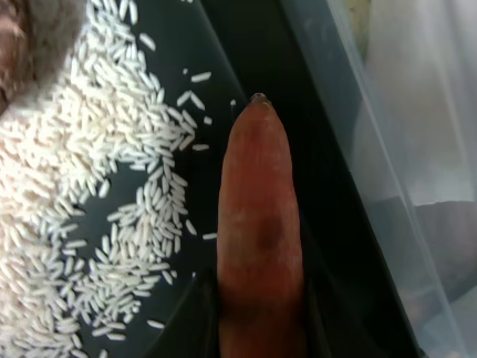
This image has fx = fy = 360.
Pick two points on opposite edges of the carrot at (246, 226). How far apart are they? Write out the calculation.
True size ~ 2.1 cm
Endpoints: (218, 227), (299, 225)
Apparent size = sqrt((299 - 218)**2 + (227 - 225)**2) = 81 px
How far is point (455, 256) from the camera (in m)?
0.19
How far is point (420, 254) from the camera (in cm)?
17.9
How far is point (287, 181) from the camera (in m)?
0.10
